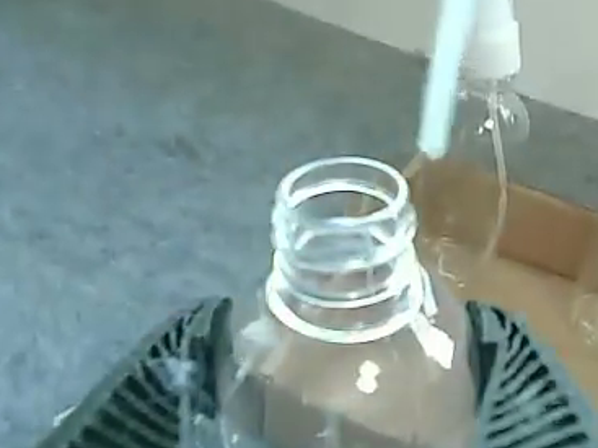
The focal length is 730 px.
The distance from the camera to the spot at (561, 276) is 0.347 meters.
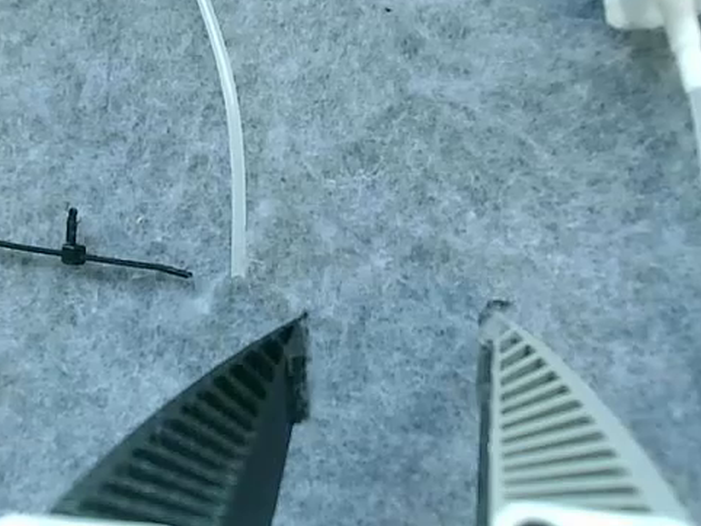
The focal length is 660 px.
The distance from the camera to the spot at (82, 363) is 0.167 meters.
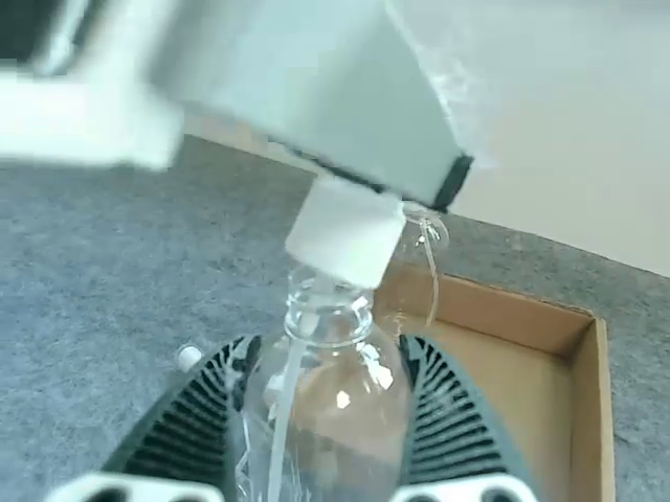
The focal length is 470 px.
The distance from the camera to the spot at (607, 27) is 0.360 meters.
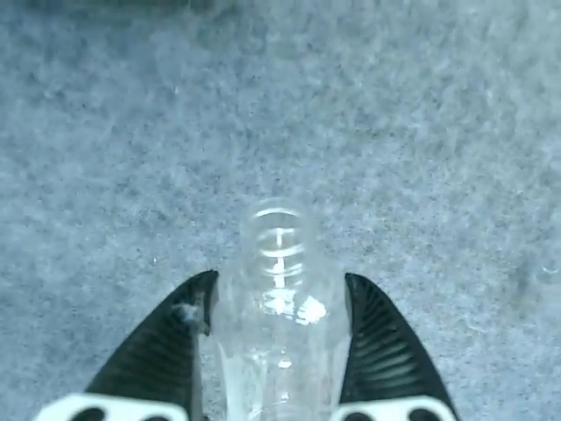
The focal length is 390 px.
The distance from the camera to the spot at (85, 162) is 0.165 meters.
